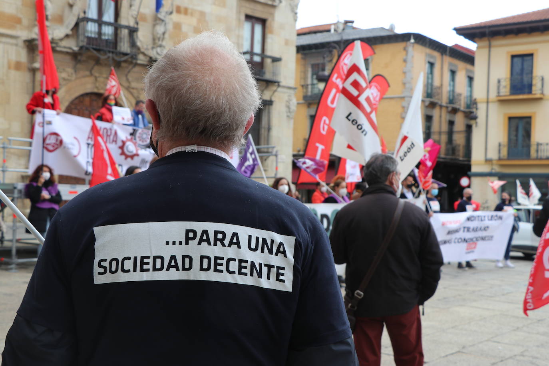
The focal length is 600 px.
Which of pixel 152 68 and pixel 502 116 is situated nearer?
pixel 152 68

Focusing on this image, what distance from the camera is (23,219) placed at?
8.15 feet

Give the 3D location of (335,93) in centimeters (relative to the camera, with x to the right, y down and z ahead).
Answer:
(83, -122, 818)

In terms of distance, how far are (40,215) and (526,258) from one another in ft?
41.2

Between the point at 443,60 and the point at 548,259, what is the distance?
3583 centimetres

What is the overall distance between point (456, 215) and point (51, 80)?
7.87m

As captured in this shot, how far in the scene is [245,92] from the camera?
63.1 inches

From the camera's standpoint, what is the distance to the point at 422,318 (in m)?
7.42

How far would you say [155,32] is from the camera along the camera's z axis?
17516mm

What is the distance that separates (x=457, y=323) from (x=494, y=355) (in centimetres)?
142

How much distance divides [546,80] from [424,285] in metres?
32.6

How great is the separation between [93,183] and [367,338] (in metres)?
5.12

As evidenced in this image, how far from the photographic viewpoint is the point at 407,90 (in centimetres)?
3516

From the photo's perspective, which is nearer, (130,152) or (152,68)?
(152,68)

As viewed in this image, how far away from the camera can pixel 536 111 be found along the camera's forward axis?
33.2 metres

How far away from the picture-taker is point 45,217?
9.38m

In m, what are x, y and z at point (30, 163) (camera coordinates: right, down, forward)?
(-3.67, -0.29, 9.04)

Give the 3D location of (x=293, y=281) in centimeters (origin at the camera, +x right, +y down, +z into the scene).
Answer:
(5, 25, 153)

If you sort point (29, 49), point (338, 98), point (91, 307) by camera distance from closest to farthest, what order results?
point (91, 307) → point (338, 98) → point (29, 49)

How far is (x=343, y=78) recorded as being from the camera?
8.38 m

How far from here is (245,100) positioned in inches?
62.9

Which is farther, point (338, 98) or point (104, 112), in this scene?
point (104, 112)

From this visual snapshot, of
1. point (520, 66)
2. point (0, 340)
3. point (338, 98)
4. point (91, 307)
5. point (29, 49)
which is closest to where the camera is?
point (91, 307)
